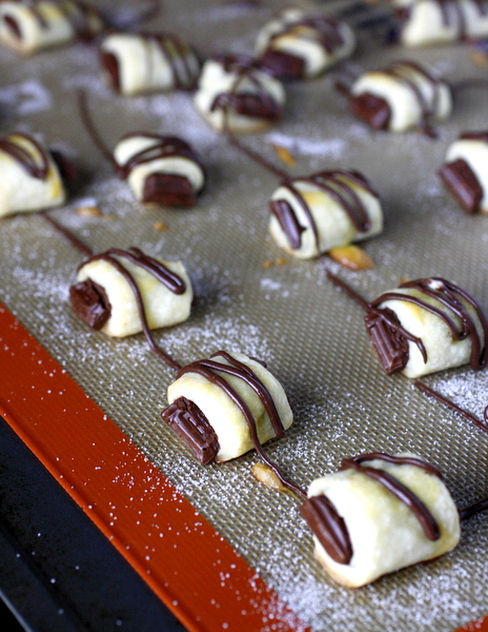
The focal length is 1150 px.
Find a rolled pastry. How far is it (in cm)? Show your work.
Pixel: (381, 516)
Opposite edges: (313, 531), (452, 501)
Size in pixels = sqrt((452 - 313)^2 + (531 - 501)^2) = 142 px
True size: about 3.9 cm
Distance = focal length * true size / size in pixels = 1150 * 3.9 / 142 = 31.6 cm
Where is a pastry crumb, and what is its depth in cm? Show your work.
Pixel: (267, 477)
Opposite edges: (252, 466), (288, 492)
Size in pixels = sqrt((288 - 252)^2 + (492 - 466)^2) = 44 px
True size: about 1.4 cm
Distance = focal length * true size / size in pixels = 1150 * 1.4 / 44 = 36.6 cm
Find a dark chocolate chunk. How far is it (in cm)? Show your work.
Pixel: (328, 528)
Opposite edges: (310, 498), (348, 563)
Size in pixels = sqrt((348 - 310)^2 + (563 - 498)^2) = 75 px
True size: about 2.1 cm
Distance = focal length * true size / size in pixels = 1150 * 2.1 / 75 = 32.2 cm
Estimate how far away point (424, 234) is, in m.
0.458
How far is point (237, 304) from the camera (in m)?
0.417
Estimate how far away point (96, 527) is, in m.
0.336
